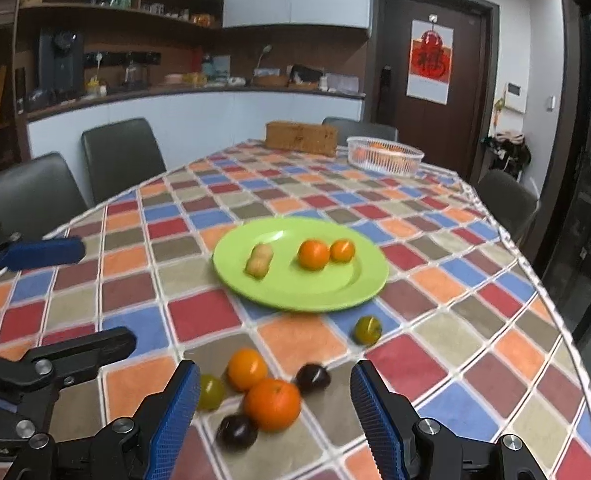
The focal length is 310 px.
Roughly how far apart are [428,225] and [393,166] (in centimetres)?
40.9

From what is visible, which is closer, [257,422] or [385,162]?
[257,422]

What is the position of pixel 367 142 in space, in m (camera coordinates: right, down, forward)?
(0.259, -0.355, 1.060)

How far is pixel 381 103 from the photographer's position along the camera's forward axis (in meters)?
2.225

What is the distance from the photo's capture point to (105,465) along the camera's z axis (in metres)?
0.048

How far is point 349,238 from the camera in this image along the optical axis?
0.443m

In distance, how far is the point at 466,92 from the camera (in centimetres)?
197.7

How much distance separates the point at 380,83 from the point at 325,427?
2.484 meters

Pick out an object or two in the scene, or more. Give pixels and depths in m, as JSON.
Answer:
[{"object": "green plate", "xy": [351, 288], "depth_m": 0.340}, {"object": "wicker box", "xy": [301, 137], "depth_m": 1.047}]

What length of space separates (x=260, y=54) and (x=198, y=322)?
237.6 cm

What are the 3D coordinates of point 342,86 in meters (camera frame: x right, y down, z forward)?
(0.348, -1.129, 2.032)

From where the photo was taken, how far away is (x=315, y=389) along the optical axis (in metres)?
0.217

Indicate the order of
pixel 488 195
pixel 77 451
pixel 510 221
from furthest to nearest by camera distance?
pixel 488 195, pixel 510 221, pixel 77 451

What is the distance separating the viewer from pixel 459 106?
204.7cm

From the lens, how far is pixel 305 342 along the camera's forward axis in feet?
0.911

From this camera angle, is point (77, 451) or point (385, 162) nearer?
point (77, 451)

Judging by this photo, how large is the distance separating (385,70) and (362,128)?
1.195 m

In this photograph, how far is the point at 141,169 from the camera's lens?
113.6 centimetres
